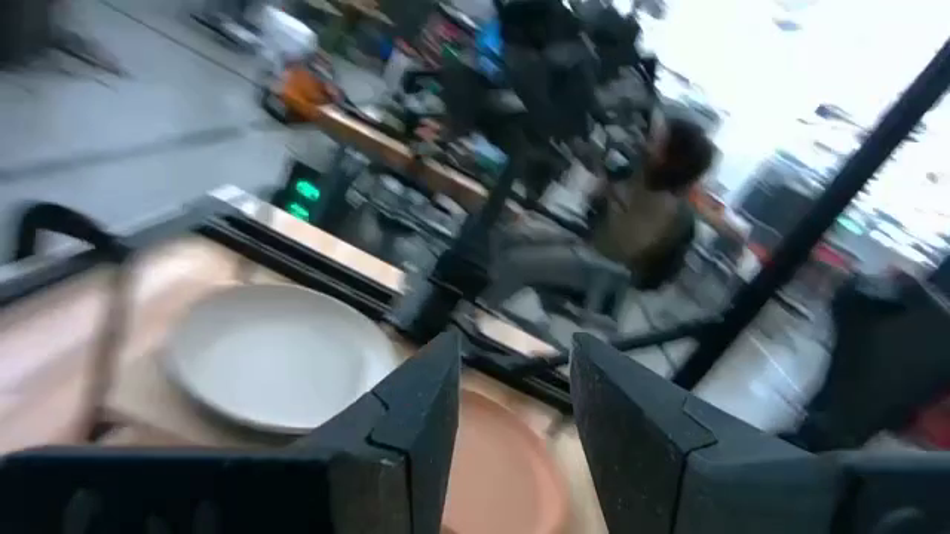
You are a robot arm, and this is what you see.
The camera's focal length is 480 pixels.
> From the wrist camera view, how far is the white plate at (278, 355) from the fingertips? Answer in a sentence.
The separation between the fingertips and the white plate at (278, 355) measures 38.7 cm.
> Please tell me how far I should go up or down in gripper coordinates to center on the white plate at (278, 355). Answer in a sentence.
The up/down offset of the white plate at (278, 355) from the tool axis, in the gripper's frame, is 16.7 cm down.
